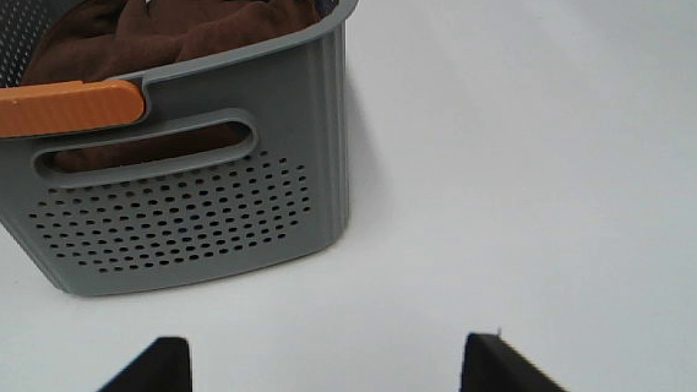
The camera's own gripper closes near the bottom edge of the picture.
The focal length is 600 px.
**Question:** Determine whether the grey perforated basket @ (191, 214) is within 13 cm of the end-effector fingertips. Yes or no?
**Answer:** No.

